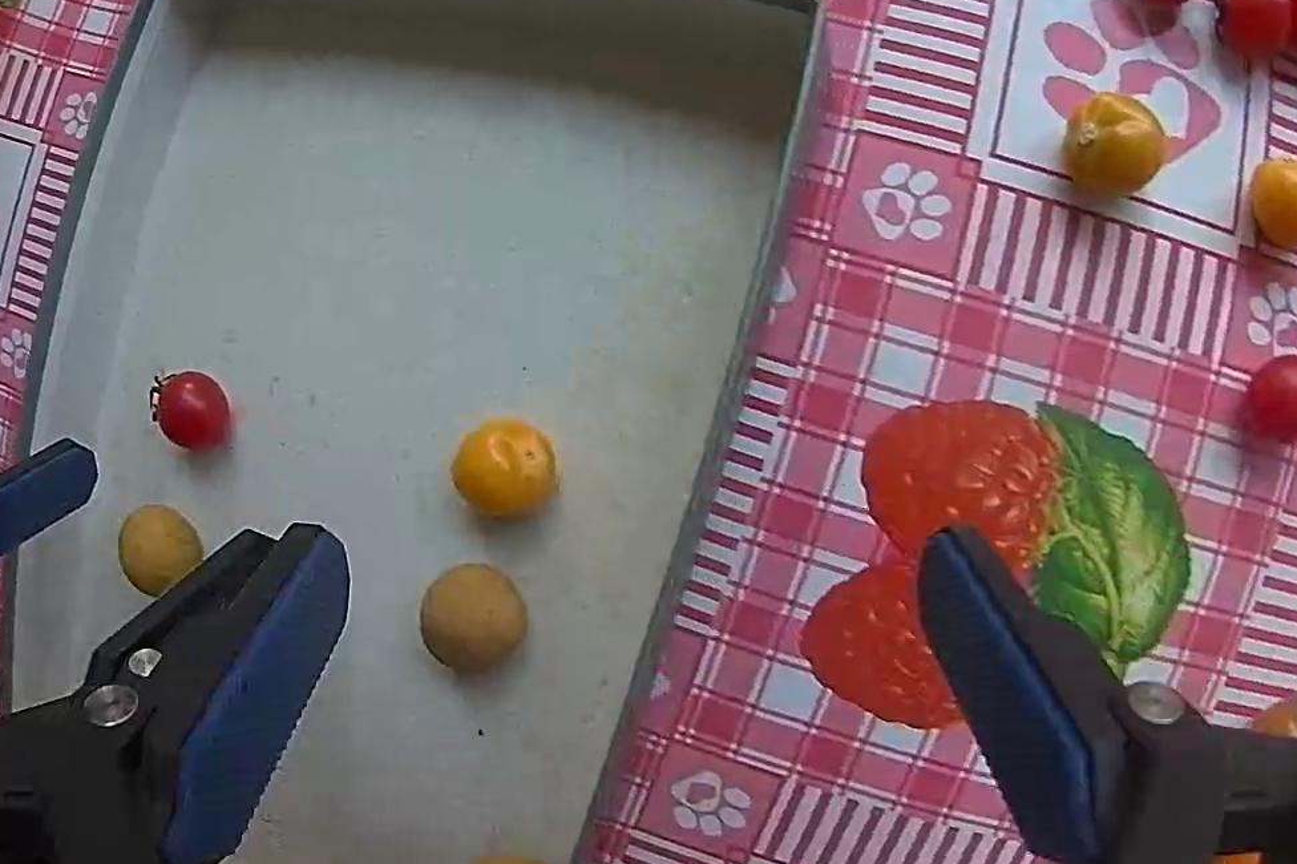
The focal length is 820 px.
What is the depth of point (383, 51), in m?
0.217
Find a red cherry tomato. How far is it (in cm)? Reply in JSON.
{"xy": [193, 408], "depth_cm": 20.2}
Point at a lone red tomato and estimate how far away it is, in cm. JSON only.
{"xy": [1285, 398], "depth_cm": 13.3}
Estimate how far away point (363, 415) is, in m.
0.205
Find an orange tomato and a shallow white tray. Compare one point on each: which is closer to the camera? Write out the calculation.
Orange tomato: at (501, 468), depth ≈ 17.2 cm
Shallow white tray: at (439, 156), depth ≈ 20.8 cm
Depths: 17.2 < 20.8
Closer to the camera: orange tomato
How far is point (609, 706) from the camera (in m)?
0.179
